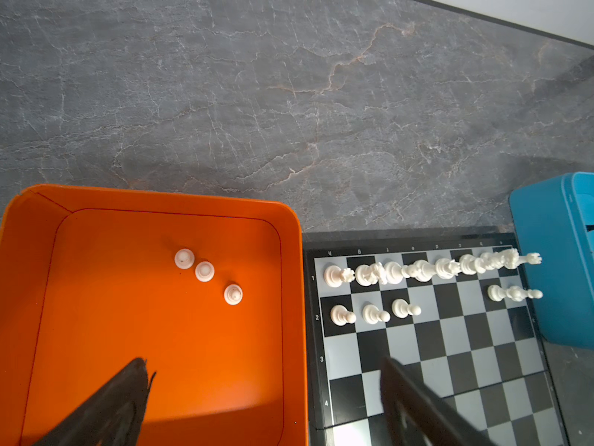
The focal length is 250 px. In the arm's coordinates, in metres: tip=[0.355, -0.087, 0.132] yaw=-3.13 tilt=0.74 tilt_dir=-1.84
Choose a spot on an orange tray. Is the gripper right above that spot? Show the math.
Orange tray: pixel (90, 301)
Going straight down, the gripper lands at: (227, 328)
Offset right in the image ≈ -0.104 m
Offset up in the image ≈ 0.022 m
Image right, in the arm's axes = (cos(yaw), sin(yaw)) = (cos(-3.13), sin(-3.13)) = (-1.000, -0.012)
Image up, in the arm's axes = (-sin(yaw), cos(yaw)) = (0.012, -1.000)
Move = offset right × image right + offset up × image up = -0.104 × (-1.000, -0.012) + 0.022 × (0.012, -1.000) = (0.104, -0.021) m
Goal = tip + move = (0.355, -0.087) + (0.104, -0.021) = (0.459, -0.108) m
Length of the move = √(0.104² + (-0.021)²) = 0.106 m
Lined up (within 0.02 m)? 0.106 ≥ 0.02, so no
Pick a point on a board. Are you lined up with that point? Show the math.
Board: pixel (469, 346)
Going straight down, the gripper lands at: (227, 328)
Offset right in the image ≈ 0.241 m
Offset up in the image ≈ -0.023 m
Image right, in the arm's axes = (cos(yaw), sin(yaw)) = (cos(-3.13), sin(-3.13)) = (-1.000, -0.012)
Image up, in the arm's axes = (-sin(yaw), cos(yaw)) = (0.012, -1.000)
Move = offset right × image right + offset up × image up = 0.241 × (-1.000, -0.012) + (-0.023) × (0.012, -1.000) = (-0.241, 0.020) m
Goal = tip + move = (0.355, -0.087) + (-0.241, 0.020) = (0.114, -0.067) m
Length of the move = √((-0.241)² + 0.020²) = 0.242 m
Lined up (within 0.02 m)? 0.242 ≥ 0.02, so no
